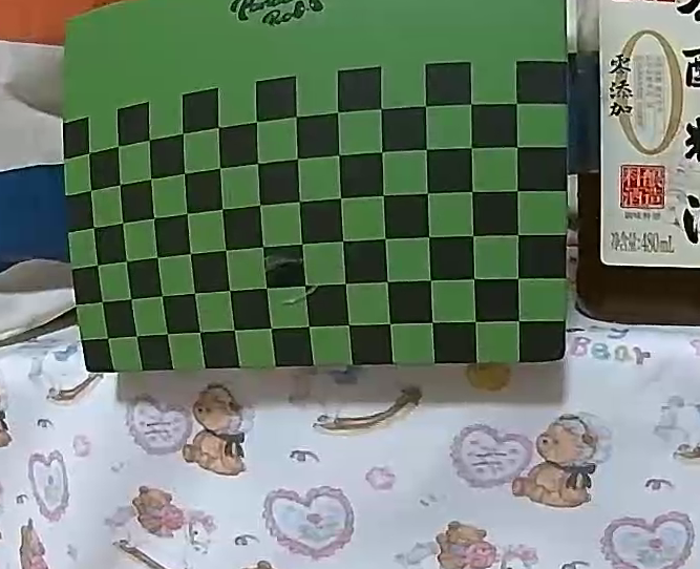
the spot at pixel column 491, row 529 depth - 22.5 cm
camera proximity the spot at pixel column 494, row 23 vs the spot at pixel column 595, row 228 - the spot at pixel column 494, row 23
the spot at pixel column 157, row 488 camera range - 25.3 cm
the spot at pixel column 601, row 254 camera distance - 23.3 cm
